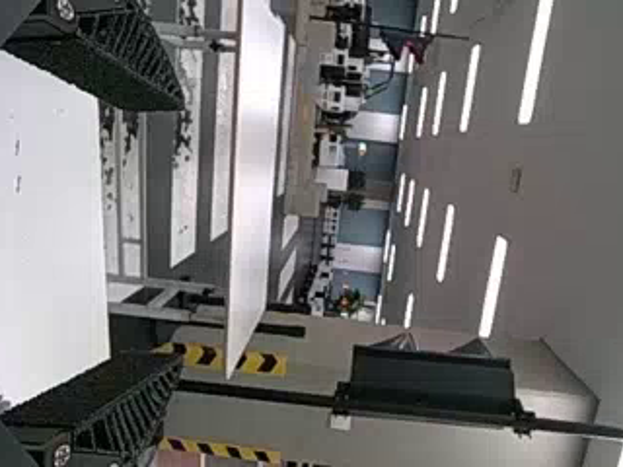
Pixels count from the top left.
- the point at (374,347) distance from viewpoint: 1875 mm
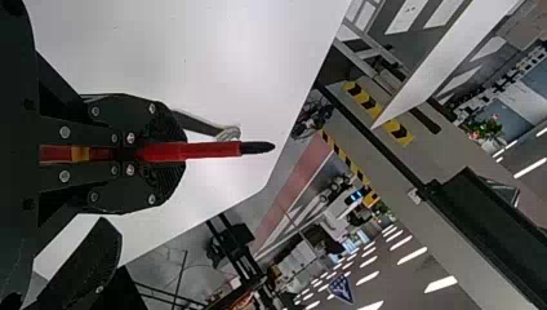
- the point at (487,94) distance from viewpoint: 10140 mm
